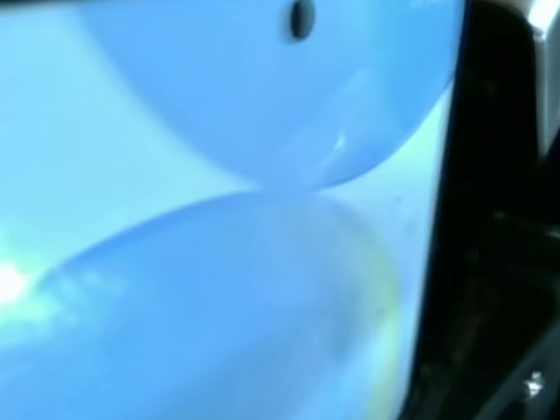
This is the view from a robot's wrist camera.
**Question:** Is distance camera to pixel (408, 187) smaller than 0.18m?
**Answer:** yes

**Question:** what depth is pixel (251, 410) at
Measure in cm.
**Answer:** The camera is 6.3cm from pixel (251, 410).

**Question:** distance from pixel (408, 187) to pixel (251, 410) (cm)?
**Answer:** I'd say 3.3cm.

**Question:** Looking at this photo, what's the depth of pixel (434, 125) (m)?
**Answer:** The camera is 0.074m from pixel (434, 125).

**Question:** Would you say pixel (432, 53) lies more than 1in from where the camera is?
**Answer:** yes

